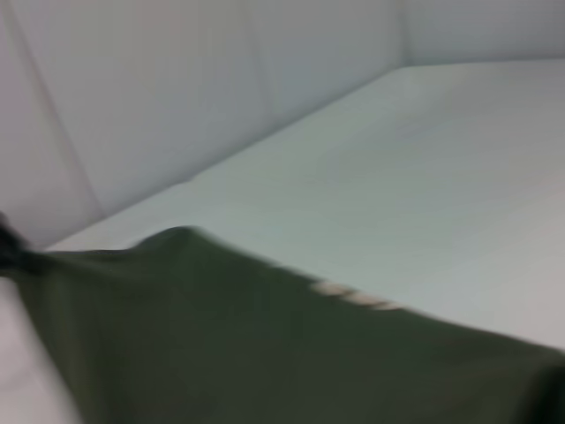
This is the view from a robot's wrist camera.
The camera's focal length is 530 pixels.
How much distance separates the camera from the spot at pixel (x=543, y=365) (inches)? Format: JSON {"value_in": 13.5}
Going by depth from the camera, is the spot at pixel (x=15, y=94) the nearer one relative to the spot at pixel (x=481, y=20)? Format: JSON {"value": true}
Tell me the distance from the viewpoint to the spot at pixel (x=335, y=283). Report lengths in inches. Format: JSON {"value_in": 20.0}
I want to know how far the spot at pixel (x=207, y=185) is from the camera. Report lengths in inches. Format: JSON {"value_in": 35.3}
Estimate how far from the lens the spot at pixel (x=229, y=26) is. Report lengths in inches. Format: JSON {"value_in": 38.3}
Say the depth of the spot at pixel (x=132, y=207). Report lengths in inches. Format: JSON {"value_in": 36.1}
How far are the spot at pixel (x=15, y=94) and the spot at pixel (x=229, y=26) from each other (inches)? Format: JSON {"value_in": 15.0}
